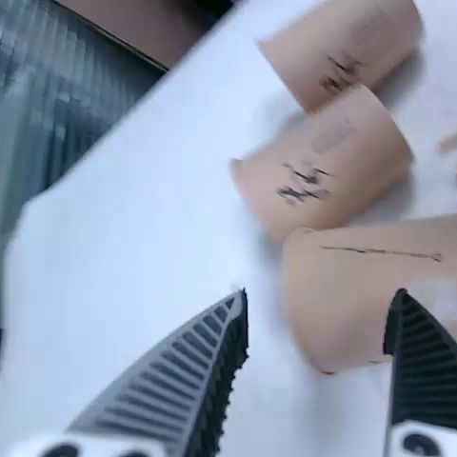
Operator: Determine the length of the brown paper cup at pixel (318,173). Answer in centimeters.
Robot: 8.1
